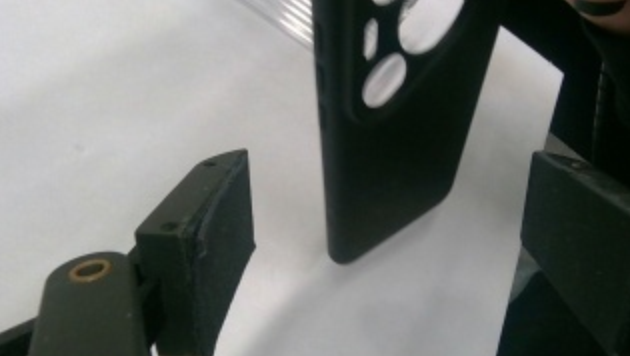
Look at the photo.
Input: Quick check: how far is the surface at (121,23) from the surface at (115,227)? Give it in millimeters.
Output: 139 mm.
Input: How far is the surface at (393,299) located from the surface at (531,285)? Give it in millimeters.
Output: 145 mm.
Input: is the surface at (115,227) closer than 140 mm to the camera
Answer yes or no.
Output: No.
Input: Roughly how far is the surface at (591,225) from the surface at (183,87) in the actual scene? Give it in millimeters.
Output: 239 mm.
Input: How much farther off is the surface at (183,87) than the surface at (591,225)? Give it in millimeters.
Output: 189 mm.
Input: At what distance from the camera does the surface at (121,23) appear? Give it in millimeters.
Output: 277 mm.
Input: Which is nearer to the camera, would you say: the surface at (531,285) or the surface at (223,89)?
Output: The surface at (223,89).
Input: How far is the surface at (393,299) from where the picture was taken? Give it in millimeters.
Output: 243 mm.
